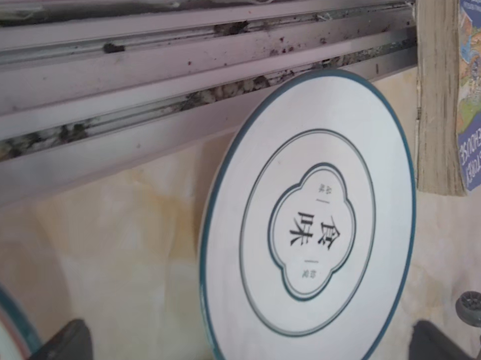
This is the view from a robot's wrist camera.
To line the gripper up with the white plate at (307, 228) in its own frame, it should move 1.8 inches right and 2.6 inches down.
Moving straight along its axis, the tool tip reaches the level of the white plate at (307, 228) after 4.9 inches.
